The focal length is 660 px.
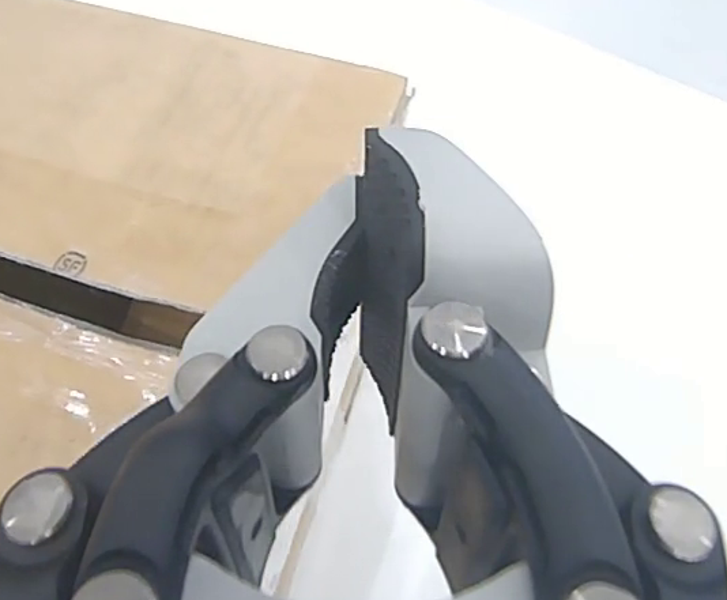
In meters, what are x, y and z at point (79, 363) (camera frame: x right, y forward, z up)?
(-0.088, 0.206, -0.019)

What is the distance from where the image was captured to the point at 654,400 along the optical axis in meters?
0.365

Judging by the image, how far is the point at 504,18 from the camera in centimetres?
45.7

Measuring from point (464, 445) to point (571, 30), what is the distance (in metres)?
1.331

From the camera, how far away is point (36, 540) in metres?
0.072

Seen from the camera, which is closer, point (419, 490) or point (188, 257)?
point (419, 490)

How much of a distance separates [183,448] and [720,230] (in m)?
0.404

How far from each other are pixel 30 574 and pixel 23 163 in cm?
19.5

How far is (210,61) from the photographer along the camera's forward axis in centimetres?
24.6

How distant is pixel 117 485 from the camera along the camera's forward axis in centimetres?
7.3

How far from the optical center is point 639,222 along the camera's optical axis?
1.314ft

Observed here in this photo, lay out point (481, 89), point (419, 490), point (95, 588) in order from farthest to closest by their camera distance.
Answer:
point (481, 89) > point (419, 490) > point (95, 588)

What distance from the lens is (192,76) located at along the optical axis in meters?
0.243

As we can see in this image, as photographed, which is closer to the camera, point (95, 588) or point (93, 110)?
point (95, 588)

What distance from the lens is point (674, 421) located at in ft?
1.183

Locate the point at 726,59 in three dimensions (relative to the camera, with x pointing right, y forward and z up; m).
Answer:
(0.715, 1.210, 0.467)

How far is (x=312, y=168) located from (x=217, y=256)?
45 millimetres

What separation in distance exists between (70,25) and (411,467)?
9.71 inches

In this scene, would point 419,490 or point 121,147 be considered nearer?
point 419,490

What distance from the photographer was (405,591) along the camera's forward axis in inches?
13.25

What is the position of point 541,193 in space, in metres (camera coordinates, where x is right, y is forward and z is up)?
(0.109, 0.409, 0.066)

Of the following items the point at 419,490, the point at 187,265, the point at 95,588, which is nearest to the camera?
the point at 95,588

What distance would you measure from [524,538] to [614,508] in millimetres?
13
